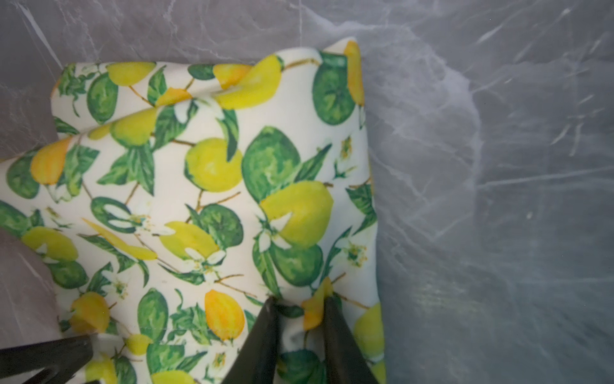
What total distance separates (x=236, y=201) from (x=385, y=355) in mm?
93

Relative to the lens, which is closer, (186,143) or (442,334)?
(186,143)

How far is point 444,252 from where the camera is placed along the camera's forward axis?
0.095 meters

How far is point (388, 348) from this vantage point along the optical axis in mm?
97

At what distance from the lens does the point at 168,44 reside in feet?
0.465

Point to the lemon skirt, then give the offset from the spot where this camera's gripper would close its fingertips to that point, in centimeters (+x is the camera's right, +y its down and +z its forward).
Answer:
[199, 199], offset (-3.7, -4.6, -1.4)

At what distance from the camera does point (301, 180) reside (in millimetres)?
71

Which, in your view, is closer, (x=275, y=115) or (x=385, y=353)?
(x=275, y=115)

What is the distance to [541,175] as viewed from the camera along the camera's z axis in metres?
0.089

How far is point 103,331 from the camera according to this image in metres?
0.117

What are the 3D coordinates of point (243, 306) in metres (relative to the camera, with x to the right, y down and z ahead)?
(-0.026, 0.052, 0.099)

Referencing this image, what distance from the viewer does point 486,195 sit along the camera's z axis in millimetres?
93

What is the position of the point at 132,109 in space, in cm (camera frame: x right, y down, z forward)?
(-9.5, -4.1, 12.2)

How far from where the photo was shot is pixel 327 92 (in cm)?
7.2

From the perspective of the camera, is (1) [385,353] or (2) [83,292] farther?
(2) [83,292]

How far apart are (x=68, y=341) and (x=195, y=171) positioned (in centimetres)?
11.7

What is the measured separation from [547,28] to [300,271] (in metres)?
0.141

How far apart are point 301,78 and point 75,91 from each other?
14.6cm
